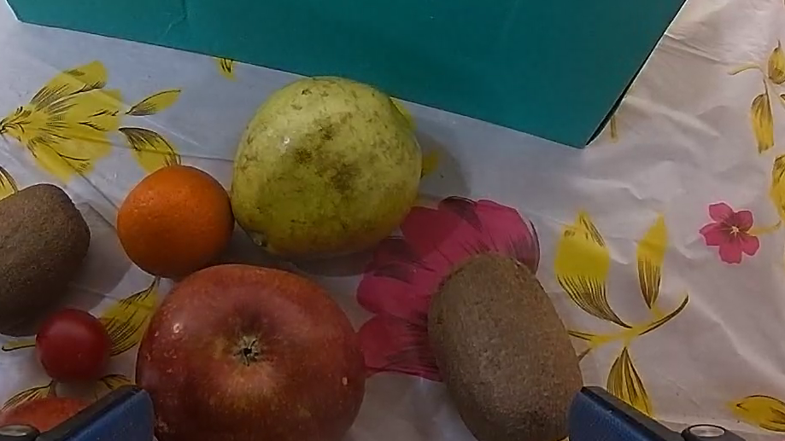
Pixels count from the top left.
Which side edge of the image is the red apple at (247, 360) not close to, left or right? Right.
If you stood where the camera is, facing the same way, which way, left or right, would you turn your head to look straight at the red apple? Left.
